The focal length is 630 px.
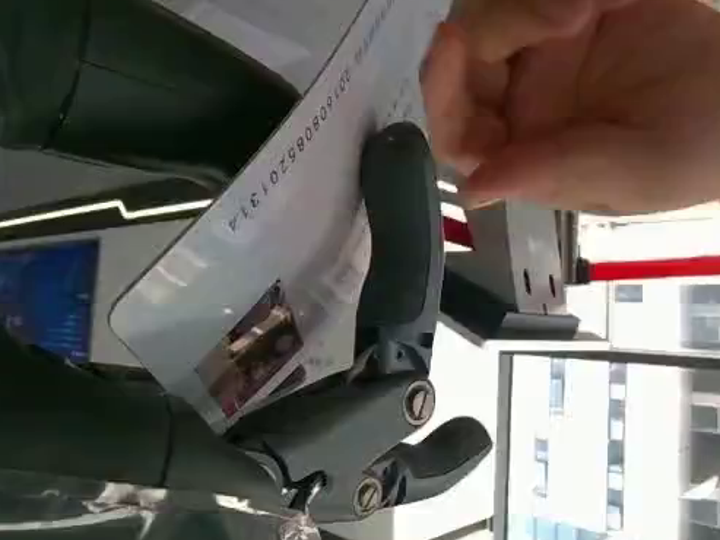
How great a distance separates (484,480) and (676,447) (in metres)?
1.156

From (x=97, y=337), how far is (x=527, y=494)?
369.0cm

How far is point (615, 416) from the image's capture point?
3.587m

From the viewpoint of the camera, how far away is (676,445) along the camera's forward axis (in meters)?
3.341

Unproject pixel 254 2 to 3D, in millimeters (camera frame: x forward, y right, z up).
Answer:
(2134, -356, 911)

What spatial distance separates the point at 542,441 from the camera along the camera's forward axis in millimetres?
3875

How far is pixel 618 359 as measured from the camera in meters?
3.584

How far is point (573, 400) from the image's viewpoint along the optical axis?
378.1cm

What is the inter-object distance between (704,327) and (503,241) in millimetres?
2611

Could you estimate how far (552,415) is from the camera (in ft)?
12.650

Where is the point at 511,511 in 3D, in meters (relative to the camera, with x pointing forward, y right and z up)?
(3.967, 0.958, -1.523)

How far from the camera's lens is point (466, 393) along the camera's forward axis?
3.819 meters

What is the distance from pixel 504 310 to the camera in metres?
1.167

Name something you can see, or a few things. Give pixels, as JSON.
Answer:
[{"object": "card", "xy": [266, 257]}]
